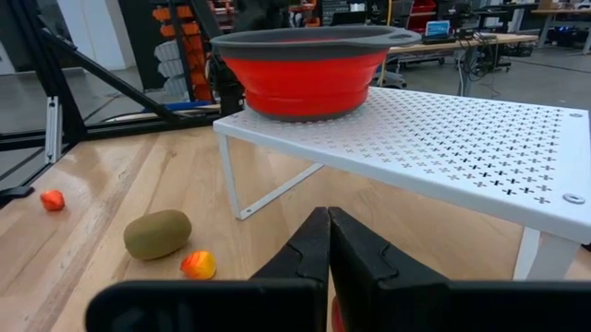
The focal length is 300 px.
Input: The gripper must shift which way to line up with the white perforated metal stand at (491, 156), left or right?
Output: right
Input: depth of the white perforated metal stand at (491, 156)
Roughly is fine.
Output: about 9 in
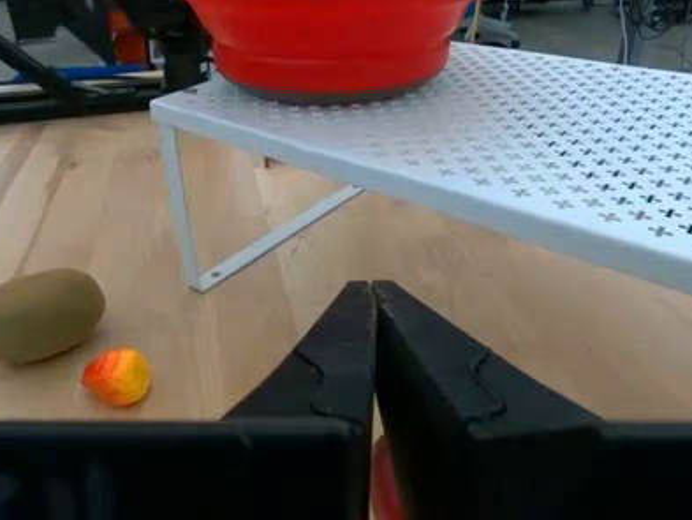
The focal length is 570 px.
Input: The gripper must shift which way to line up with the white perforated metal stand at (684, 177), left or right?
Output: right
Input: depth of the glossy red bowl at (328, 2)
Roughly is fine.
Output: about 10 in
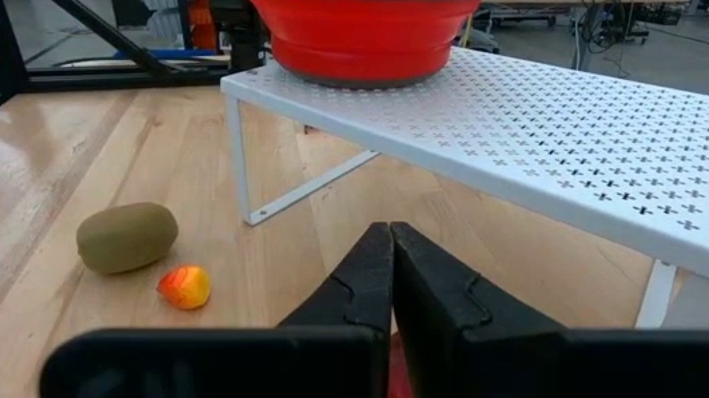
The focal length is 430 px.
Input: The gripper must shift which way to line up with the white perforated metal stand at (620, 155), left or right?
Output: right
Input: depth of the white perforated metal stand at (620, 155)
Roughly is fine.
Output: about 9 in
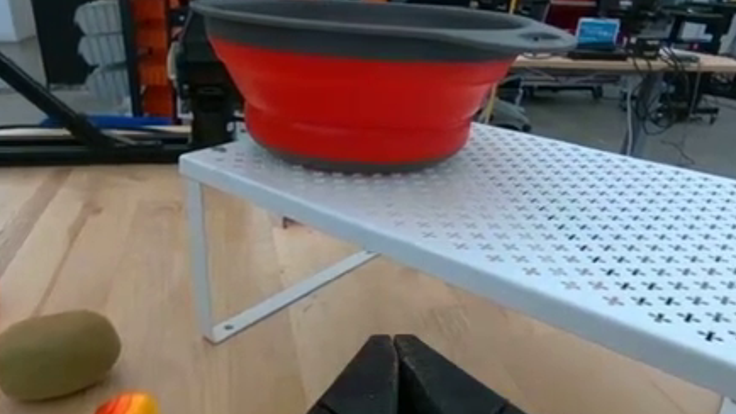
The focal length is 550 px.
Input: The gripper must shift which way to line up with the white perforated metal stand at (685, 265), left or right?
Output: right
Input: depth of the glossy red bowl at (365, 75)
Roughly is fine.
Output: about 10 in
